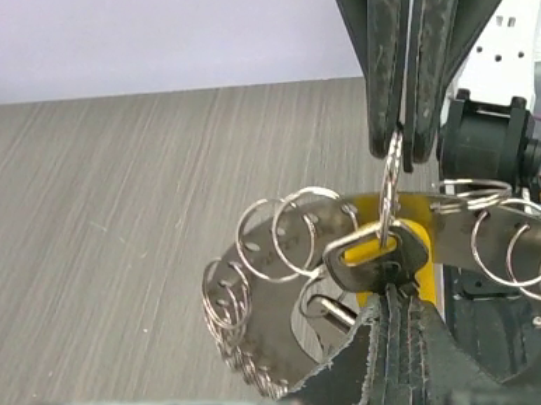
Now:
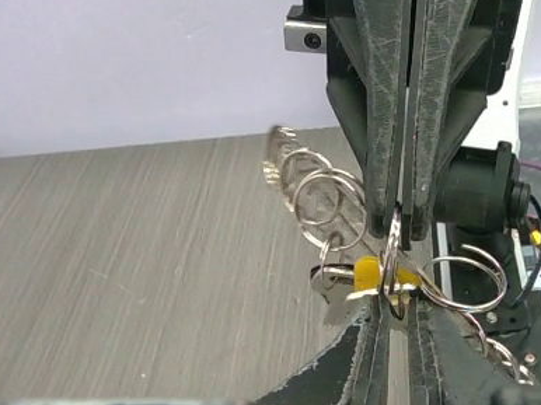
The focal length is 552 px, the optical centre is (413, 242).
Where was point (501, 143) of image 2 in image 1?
[515, 99]
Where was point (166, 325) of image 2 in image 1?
[167, 280]
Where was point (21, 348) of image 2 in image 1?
[22, 300]
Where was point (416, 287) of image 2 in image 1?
moved
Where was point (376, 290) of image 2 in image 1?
moved
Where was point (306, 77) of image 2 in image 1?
[311, 25]
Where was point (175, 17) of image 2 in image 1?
out of view
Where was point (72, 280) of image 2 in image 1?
[71, 233]
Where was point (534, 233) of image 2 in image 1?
out of view
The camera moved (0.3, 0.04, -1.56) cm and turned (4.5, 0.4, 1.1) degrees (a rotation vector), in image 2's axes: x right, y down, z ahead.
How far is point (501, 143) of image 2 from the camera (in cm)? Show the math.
In image 1: (515, 99)
Lens distortion: small
Without the rotation = (515, 99) rotated by (-4.5, -0.4, -1.1) degrees = (507, 143)
Parallax in x = 507 − 501 = 6 px, too small to triangulate
Estimated depth ≈ 47.2 cm
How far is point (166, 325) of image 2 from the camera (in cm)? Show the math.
In image 1: (167, 280)
Lens distortion: small
Without the rotation = (167, 280) rotated by (-4.5, -0.4, -1.1) degrees = (161, 329)
Parallax in x = 161 − 166 = -5 px, too small to triangulate
Estimated depth ≈ 56.9 cm
